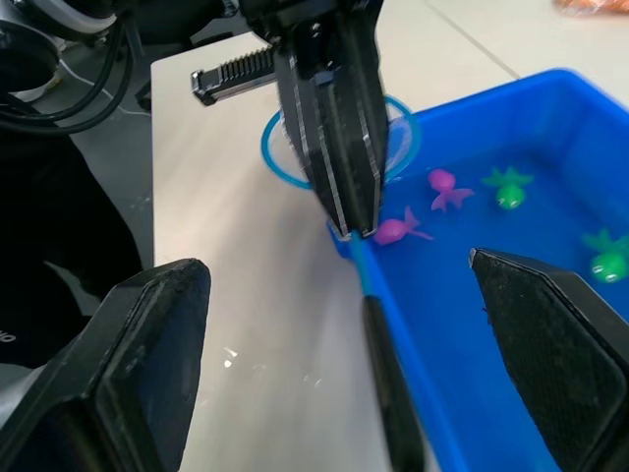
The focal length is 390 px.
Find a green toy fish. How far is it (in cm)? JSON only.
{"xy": [509, 182], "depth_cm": 29.5}
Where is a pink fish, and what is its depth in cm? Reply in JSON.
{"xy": [391, 230], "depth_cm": 27.6}
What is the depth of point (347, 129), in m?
0.13
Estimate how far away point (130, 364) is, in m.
0.06
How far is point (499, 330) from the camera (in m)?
0.09
